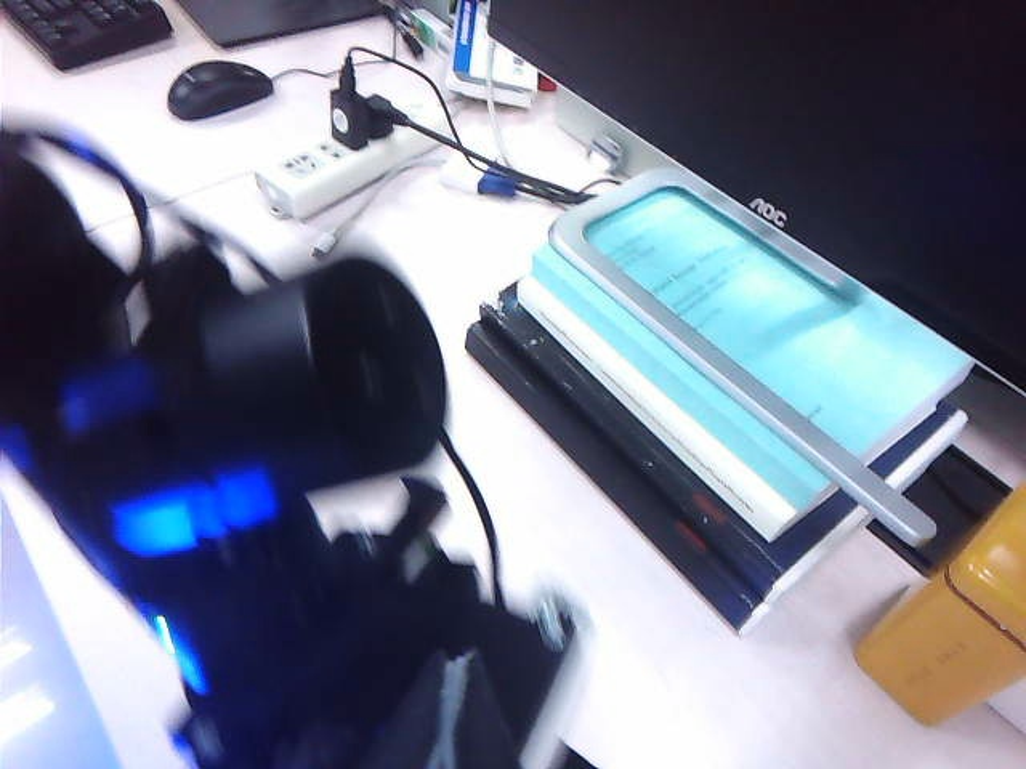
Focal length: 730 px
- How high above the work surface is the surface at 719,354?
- It's 10.6 centimeters up.
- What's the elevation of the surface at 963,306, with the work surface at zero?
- It's 20.3 centimeters up.
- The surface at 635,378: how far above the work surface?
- Its height is 7.0 centimeters.
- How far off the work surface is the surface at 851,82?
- Its height is 27.3 centimeters.
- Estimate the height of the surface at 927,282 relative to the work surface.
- Its height is 20.3 centimeters.
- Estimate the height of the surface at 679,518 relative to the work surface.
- It's 3.1 centimeters up.
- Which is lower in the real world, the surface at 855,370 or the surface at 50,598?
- It's the surface at 50,598.
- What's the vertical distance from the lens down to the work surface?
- The camera is at 44.4 centimeters.
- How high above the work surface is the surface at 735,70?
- Its height is 24.8 centimeters.
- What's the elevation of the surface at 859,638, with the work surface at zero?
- It's 0.0 centimeters up.
